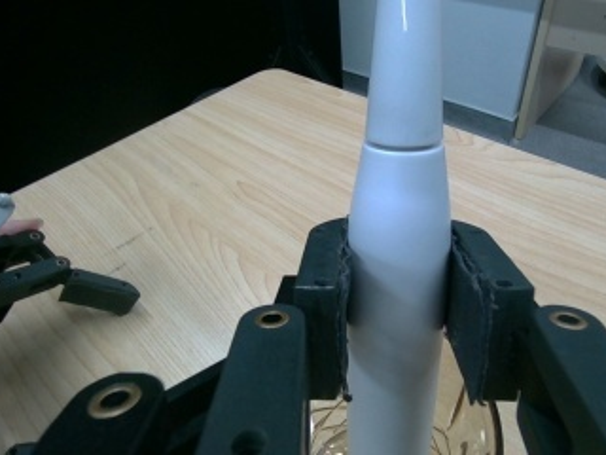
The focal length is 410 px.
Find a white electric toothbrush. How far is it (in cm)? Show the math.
Pixel: (400, 218)
Edges: (349, 227), (449, 227)
Size in pixels = 449 − 349 = 100 px
Actual size ≈ 2.2 cm
Depth = focal length × actual size ÷ size in pixels = 410 × 2.2 ÷ 100 = 9.0 cm
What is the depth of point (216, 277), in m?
0.284
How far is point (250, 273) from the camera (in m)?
0.285
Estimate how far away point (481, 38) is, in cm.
126.4
